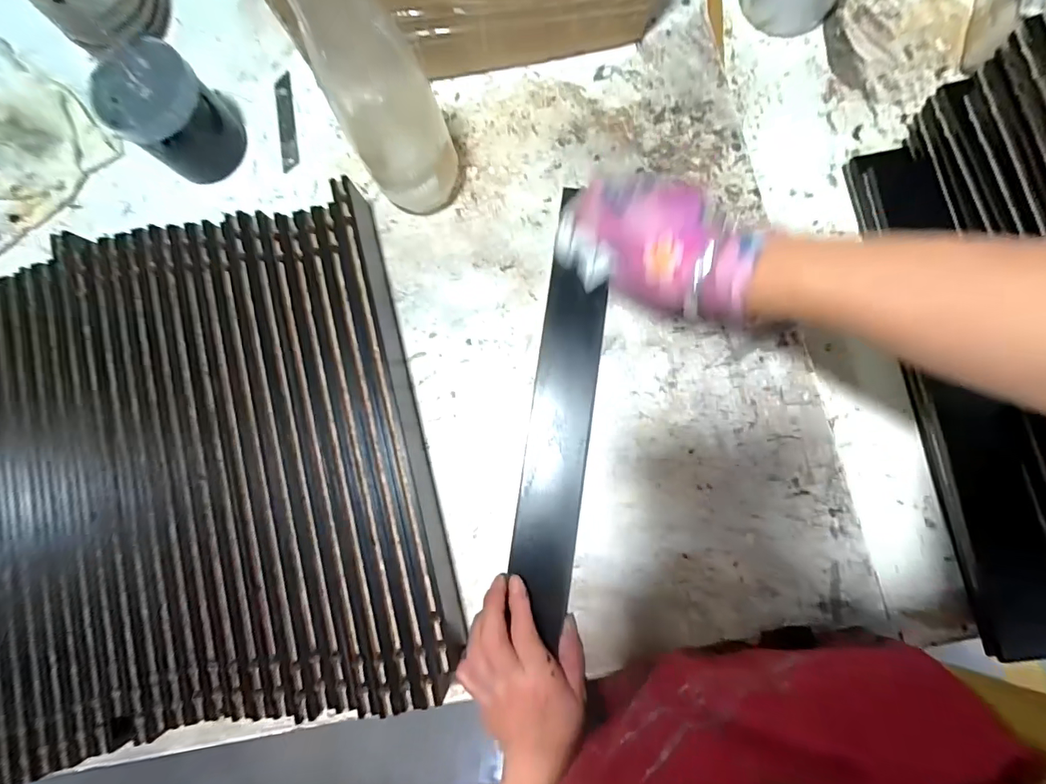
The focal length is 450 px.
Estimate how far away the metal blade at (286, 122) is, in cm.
43.3
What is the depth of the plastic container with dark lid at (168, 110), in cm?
40.1
